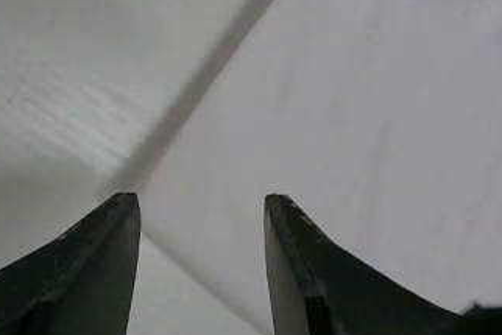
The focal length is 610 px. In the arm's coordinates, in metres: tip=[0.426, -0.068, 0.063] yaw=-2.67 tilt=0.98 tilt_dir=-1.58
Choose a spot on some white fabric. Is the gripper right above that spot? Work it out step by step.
White fabric: pixel (470, 81)
Going straight down, the gripper lands at: (104, 185)
Gap right in the image ≈ 0.186 m
Gap up in the image ≈ 0.035 m
Image right, in the arm's axes = (cos(yaw), sin(yaw)) = (cos(-2.67), sin(-2.67)) = (-0.891, -0.454)
Image up, in the arm's axes = (-sin(yaw), cos(yaw)) = (0.454, -0.891)
Move = gap right * image right + gap up * image up = 0.186 * (-0.891, -0.454) + 0.035 * (0.454, -0.891) = (-0.150, -0.116) m
Goal = tip + move = (0.426, -0.068) + (-0.150, -0.116) = (0.276, -0.184) m
Distance to move = sqrt((-0.150)^2 + (-0.116)^2) = 0.190 m
Lined up (within 0.02 m)? 0.190 >= 0.02, so no
